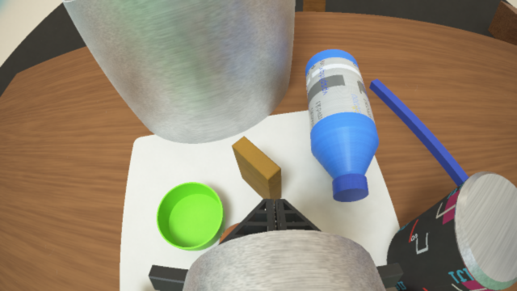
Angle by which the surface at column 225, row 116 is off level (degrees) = 86
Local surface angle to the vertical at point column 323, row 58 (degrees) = 63
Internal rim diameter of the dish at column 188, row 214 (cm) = 5.9
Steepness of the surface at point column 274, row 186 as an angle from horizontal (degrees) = 90
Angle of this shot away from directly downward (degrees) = 34
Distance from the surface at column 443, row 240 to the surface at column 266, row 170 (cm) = 12.6
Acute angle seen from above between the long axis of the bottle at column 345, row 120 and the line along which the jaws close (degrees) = 87
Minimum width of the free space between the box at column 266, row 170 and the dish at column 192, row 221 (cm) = 3.1
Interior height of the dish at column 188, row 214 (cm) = 2.1
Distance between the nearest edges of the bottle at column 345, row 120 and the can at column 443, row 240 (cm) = 4.4
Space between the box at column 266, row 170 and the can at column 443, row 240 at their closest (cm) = 11.0
